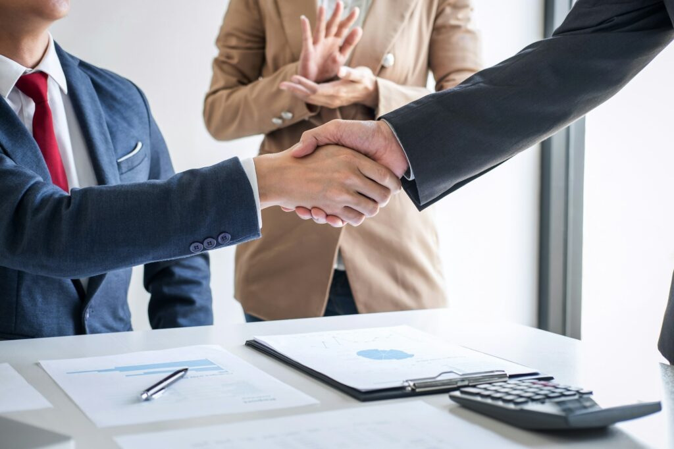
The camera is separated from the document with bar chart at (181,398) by 100.1 cm.
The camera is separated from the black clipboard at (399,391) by 102.2 cm.
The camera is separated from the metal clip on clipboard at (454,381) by 104.3 cm.
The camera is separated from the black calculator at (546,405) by 93.0 cm.
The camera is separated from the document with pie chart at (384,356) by 115.4 cm.
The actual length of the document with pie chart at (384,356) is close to 28.5 cm.
